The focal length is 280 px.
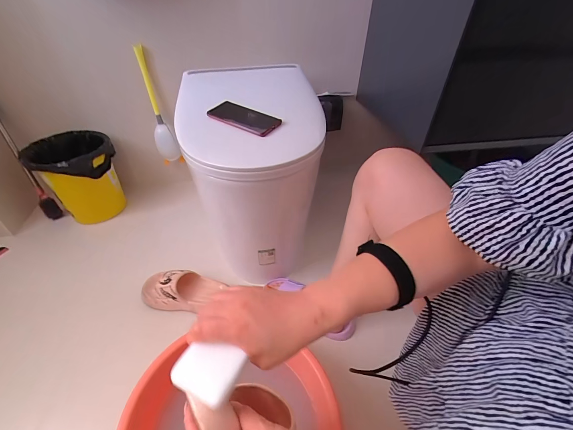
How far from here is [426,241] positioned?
0.326m

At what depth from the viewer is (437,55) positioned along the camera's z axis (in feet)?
4.318

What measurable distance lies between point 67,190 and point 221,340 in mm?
1024

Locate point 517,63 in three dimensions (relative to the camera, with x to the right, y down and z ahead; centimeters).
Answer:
(50.9, -33.5, 66.2)

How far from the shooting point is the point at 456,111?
0.740 m

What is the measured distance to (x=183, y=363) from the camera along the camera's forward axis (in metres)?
0.266

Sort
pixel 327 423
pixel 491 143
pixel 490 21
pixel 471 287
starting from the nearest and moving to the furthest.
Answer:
pixel 471 287 → pixel 327 423 → pixel 490 21 → pixel 491 143

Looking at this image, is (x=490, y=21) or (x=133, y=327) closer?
(x=490, y=21)

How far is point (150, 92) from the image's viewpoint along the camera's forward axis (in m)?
1.025

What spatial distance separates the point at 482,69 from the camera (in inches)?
26.32

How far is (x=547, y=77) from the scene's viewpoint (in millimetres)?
691

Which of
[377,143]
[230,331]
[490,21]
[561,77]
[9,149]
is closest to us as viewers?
[230,331]

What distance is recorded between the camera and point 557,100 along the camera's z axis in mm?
733

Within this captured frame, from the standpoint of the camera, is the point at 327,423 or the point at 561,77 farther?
the point at 561,77

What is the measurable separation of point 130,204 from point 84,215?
183 mm

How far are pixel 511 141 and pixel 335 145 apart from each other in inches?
23.34

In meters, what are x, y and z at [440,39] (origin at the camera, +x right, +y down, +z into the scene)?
(0.645, -0.740, 1.246)

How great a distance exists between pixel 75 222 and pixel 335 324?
119.7 cm

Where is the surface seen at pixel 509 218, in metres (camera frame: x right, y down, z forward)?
(0.200, 0.004, 0.264)

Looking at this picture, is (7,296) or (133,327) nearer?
(133,327)

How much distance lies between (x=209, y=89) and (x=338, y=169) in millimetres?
654

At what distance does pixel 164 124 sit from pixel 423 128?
1232 millimetres

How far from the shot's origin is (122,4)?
0.817m
